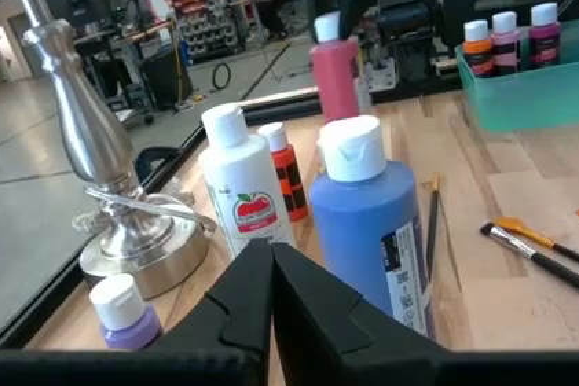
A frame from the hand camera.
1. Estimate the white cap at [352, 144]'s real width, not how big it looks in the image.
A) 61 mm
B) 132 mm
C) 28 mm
C)
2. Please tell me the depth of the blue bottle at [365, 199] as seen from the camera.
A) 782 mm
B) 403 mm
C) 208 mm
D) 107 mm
C)
